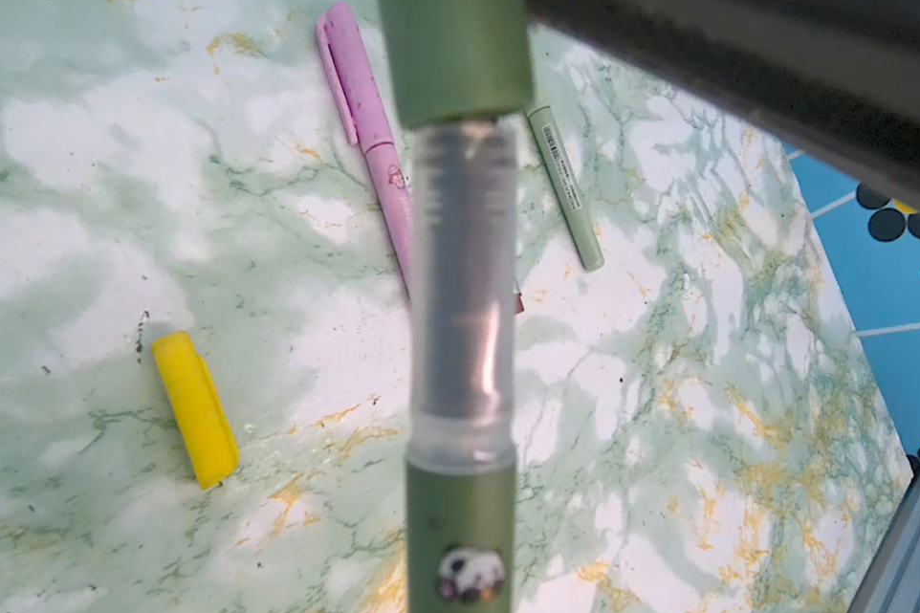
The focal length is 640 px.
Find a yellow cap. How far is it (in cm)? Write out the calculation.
Position in the image: (195, 408)
Edge pixels: (171, 334), (223, 479)
Span in the image = sqrt((223 - 171)**2 + (479 - 334)**2) = 154 px
Real span ~ 4.1 cm
Distance from the camera = focal length * real span / span in the image = 640 * 4.1 / 154 = 17.0 cm
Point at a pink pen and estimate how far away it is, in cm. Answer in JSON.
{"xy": [362, 120], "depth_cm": 24.7}
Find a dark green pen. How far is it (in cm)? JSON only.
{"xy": [461, 598], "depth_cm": 6.4}
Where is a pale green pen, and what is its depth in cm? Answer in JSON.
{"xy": [566, 184], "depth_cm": 32.5}
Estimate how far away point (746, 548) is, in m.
0.356
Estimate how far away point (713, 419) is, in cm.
36.8
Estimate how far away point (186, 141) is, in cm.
20.9
